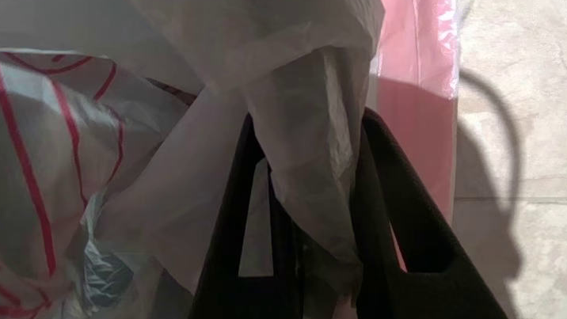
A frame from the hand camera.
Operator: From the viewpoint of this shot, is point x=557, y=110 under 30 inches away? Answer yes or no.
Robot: yes
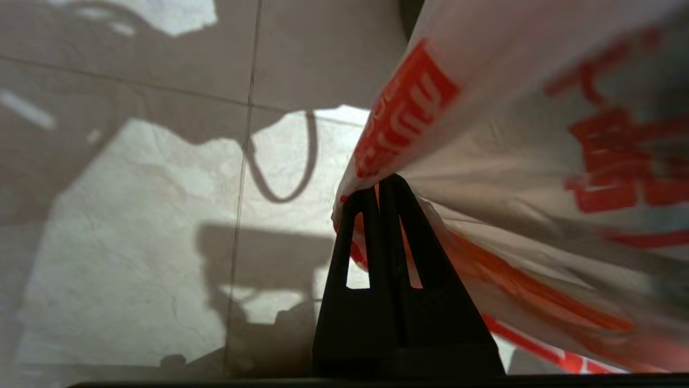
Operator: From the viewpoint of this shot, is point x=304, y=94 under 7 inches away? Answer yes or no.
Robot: no
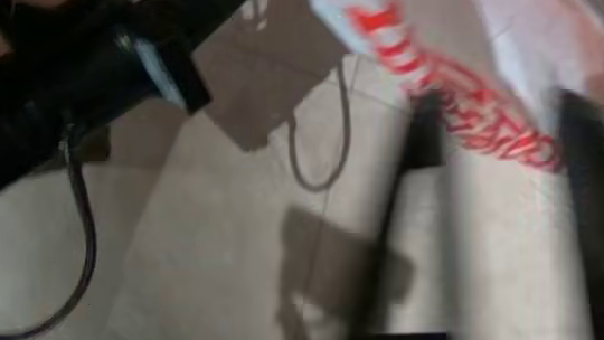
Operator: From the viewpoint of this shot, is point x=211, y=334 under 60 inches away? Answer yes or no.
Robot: yes
